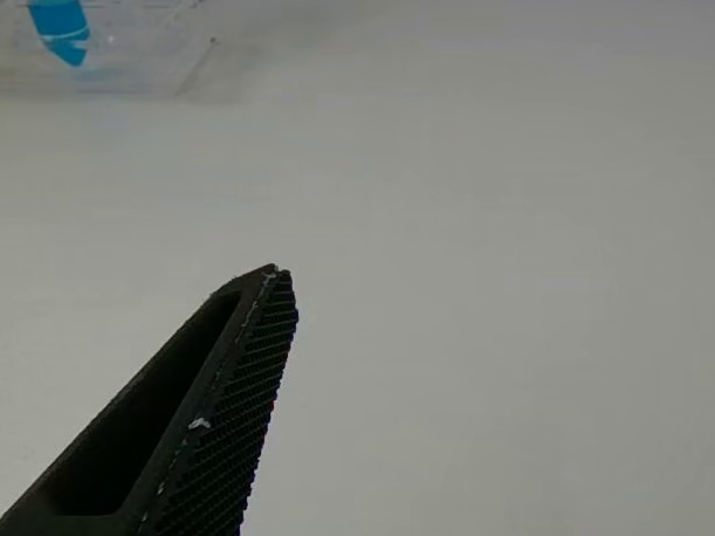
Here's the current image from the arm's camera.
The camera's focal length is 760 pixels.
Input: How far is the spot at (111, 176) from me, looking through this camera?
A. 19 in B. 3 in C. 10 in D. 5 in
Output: A. 19 in
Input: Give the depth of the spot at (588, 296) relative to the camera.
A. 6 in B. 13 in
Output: B. 13 in
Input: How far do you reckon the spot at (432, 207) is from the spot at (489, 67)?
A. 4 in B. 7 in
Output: B. 7 in
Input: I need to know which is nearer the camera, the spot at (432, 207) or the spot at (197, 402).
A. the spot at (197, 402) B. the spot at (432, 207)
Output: A. the spot at (197, 402)
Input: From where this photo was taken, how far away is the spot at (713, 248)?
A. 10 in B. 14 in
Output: B. 14 in
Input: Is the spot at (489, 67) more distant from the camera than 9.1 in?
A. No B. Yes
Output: B. Yes
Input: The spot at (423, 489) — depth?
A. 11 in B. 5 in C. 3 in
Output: A. 11 in
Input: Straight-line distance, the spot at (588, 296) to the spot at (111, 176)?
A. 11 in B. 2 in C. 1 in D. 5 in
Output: A. 11 in
